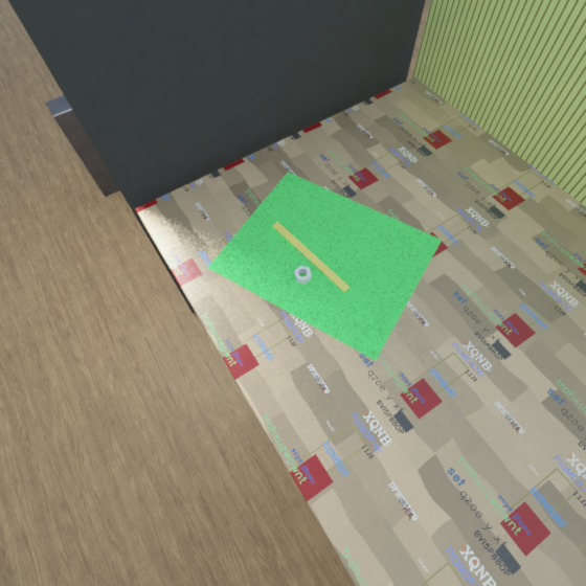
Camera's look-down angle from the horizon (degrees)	62
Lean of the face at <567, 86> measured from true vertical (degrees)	0
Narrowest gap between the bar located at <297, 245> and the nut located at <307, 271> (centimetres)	2.4
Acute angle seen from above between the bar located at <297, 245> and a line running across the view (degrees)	49
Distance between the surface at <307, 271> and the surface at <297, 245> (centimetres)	9.3
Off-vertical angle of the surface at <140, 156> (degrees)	0
